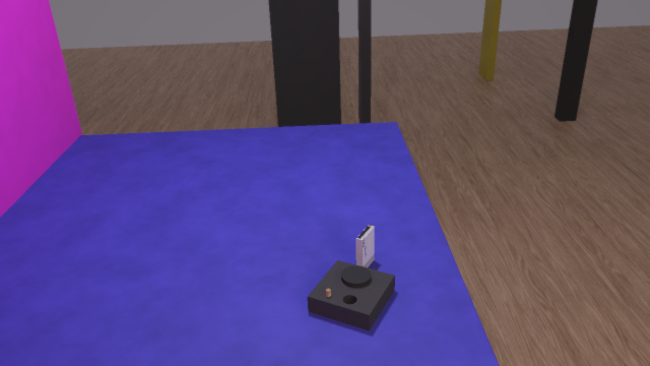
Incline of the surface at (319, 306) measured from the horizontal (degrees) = 89
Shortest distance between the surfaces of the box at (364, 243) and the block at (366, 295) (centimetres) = 1.4
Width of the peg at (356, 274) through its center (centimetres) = 4.0
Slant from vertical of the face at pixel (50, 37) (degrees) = 0
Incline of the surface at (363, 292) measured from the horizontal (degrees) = 2
